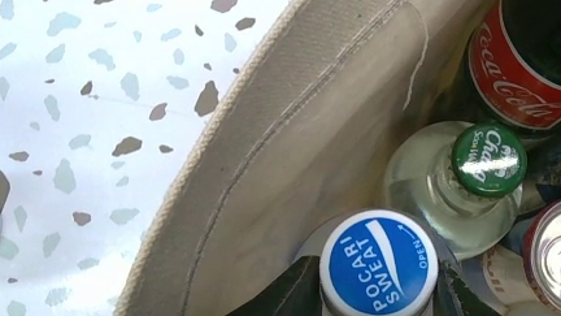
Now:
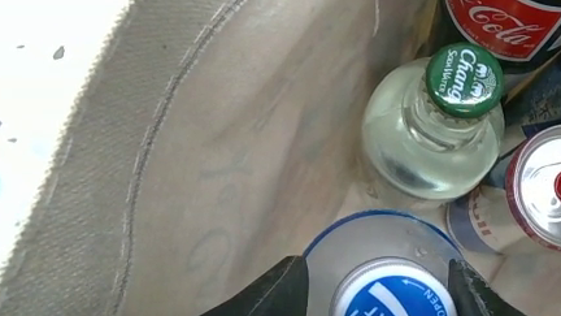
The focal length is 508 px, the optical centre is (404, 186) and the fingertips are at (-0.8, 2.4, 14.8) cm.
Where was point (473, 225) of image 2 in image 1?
[486, 278]
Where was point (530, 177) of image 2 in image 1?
[547, 246]
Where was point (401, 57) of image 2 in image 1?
[421, 107]
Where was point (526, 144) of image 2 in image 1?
[544, 214]
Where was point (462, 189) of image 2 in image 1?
[479, 249]
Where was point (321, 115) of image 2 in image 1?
[342, 173]
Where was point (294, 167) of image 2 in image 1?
[314, 222]
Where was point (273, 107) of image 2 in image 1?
[302, 181]
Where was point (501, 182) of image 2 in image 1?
[518, 247]
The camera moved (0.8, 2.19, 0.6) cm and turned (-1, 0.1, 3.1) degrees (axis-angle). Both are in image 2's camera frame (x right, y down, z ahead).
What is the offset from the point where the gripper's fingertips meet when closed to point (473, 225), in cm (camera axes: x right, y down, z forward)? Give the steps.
Match in image 1: (486, 278)
Lens distortion: small
Without the rotation = (486, 278) rotated by (1, -0.1, -3.1) degrees = (489, 264)
Parallax in y = 264 − 225 = 39 px
Pixels from centre = 264 − 186 = 78 px
Depth = (focal length × move down − pixels from centre × move ahead) ÷ parallax = (508 × 2.19 − 78 × 0.6) ÷ 39 = (1112.52 − 46.8) ÷ 39 = 1065.72 ÷ 39 = 27.3 cm
Right of the camera = (x − centre x) × depth ÷ focal length = (473 − 404) × 27.3 ÷ 508 = 3.7 cm
Down from the camera = (y − centre y) × depth ÷ focal length = (225 − 186) × 27.3 ÷ 508 = 2.1 cm
Offset = (right, down, depth) − fingertips = (3.7, 2.1, 27.3) − (-0.8, 2.4, 14.8) = (4.5, -0.3, 12.5) cm
Between the fingers? no
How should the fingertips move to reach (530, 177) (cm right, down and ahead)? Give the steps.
Match in image 1: (547, 246)
Lens distortion: small
Without the rotation = (547, 246) rotated by (1, -0.1, -3.1) degrees = (549, 229)
Parallax in y = 229 − 177 = 52 px
Pixels from centre = 229 − 186 = 43 px
Depth = (focal length × move down − pixels from centre × move ahead) ÷ parallax = (508 × 2.19 − 43 × 0.6) ÷ 52 = (1112.52 − 25.8) ÷ 52 = 1086.72 ÷ 52 = 20.9 cm
Right of the camera = (x − centre x) × depth ÷ focal length = (530 − 404) × 20.9 ÷ 508 = 5.2 cm
Down from the camera = (y − centre y) × depth ÷ focal length = (177 − 186) × 20.9 ÷ 508 = -0.4 cm
Offset = (right, down, depth) − fingertips = (5.2, -0.4, 20.9) − (-0.8, 2.4, 14.8) = (6.0, -2.8, 6.1) cm
Between the fingers? no
